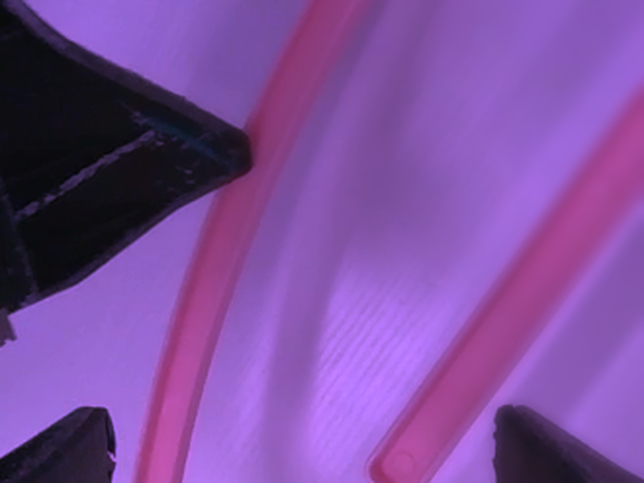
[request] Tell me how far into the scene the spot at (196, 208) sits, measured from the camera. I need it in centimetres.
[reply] 29.7 centimetres
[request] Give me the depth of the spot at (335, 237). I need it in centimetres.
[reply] 27.5 centimetres
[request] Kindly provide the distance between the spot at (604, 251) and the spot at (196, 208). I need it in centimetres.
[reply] 13.6 centimetres
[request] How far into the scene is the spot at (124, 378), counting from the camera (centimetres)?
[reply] 31.1 centimetres
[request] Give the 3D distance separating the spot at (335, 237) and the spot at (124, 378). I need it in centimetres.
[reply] 10.0 centimetres
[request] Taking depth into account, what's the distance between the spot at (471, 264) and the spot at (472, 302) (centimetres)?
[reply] 1.1 centimetres
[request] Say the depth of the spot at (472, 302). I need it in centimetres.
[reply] 25.7 centimetres
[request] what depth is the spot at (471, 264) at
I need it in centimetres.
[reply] 25.7 centimetres
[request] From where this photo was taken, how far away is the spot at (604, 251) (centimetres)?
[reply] 24.1 centimetres
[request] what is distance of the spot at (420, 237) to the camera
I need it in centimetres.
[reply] 26.4 centimetres
